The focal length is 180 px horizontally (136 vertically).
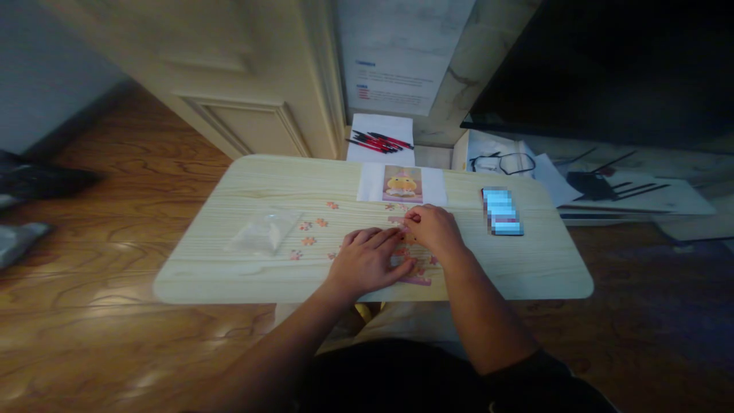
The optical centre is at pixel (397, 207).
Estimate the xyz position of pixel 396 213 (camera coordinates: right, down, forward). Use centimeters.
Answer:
(-0.3, 1.7, 39.7)

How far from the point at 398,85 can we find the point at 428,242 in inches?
25.38

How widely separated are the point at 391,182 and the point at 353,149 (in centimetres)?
24.0

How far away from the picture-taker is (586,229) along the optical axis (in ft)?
4.134

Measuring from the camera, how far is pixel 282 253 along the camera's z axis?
1.055 ft

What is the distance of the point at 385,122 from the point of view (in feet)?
2.060

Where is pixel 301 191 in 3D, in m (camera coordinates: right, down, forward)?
(-0.205, -0.047, 0.387)

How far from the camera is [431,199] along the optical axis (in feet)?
1.414

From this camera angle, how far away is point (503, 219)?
1.339ft

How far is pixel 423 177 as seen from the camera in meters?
0.462

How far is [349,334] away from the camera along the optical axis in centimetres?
39.6

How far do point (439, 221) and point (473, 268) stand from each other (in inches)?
4.22

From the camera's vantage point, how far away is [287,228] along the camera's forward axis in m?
0.344

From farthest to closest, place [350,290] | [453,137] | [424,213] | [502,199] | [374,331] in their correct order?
1. [453,137]
2. [502,199]
3. [374,331]
4. [424,213]
5. [350,290]

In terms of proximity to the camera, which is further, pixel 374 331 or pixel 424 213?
pixel 374 331

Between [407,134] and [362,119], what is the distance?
0.538ft

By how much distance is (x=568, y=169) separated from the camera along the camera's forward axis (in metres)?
0.807

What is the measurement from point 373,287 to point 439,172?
1.245ft

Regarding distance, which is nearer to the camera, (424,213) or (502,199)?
(424,213)

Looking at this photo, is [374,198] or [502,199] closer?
[374,198]

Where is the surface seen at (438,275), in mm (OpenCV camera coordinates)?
(78, 170, 343)

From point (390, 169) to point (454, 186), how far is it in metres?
0.173

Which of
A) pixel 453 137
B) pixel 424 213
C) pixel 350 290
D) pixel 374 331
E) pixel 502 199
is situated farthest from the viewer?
pixel 453 137
